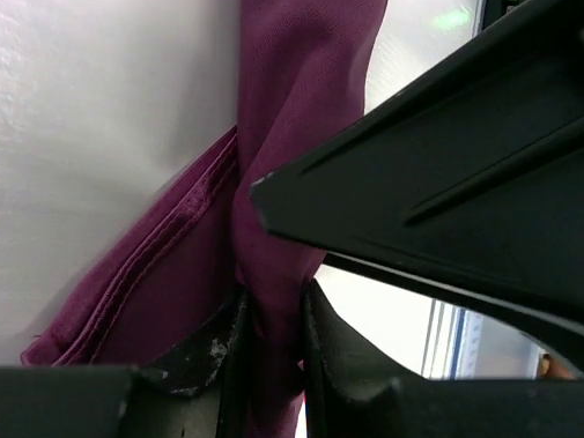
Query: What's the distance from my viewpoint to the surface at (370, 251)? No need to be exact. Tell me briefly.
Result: Around 95 millimetres.
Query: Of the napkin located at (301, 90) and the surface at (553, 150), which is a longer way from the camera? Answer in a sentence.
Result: The napkin located at (301, 90) lies farther out.
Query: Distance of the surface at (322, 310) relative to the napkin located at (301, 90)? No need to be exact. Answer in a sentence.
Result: I'd say 62 millimetres.
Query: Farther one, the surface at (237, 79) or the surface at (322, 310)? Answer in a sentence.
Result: That would be the surface at (237, 79).
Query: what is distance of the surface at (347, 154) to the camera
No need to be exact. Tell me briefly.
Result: Looks like 101 millimetres.
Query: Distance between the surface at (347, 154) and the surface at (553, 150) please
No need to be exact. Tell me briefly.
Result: Roughly 40 millimetres in a straight line.
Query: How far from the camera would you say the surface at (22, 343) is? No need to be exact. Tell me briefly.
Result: 95 millimetres, roughly.
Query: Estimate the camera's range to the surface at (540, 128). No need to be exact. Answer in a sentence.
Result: I'd estimate 94 millimetres.
